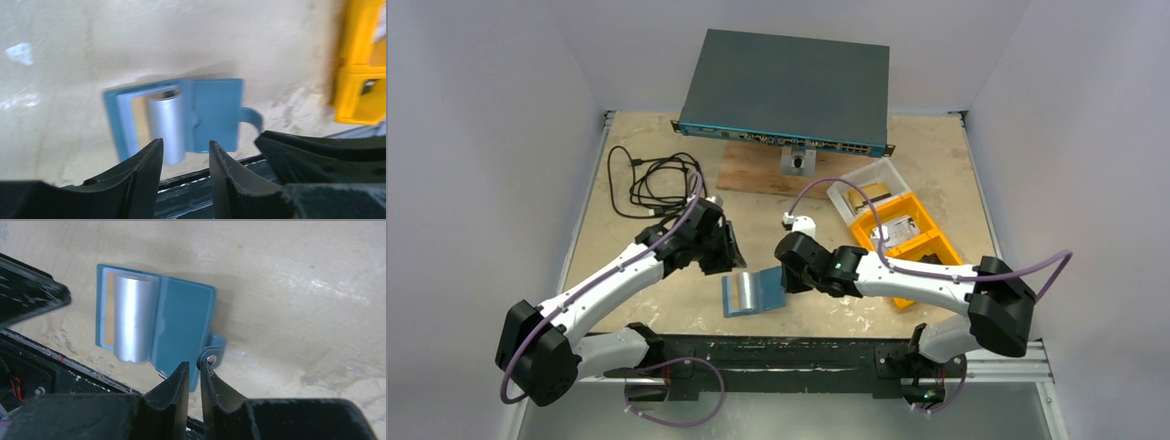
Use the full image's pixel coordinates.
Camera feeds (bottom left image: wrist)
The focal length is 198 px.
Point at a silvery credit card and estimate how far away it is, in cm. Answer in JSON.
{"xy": [132, 323], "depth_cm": 21.1}
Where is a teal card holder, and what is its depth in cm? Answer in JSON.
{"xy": [182, 321], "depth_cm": 20.2}
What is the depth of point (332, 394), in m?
0.198
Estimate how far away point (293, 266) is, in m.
0.180
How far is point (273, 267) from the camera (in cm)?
18.5
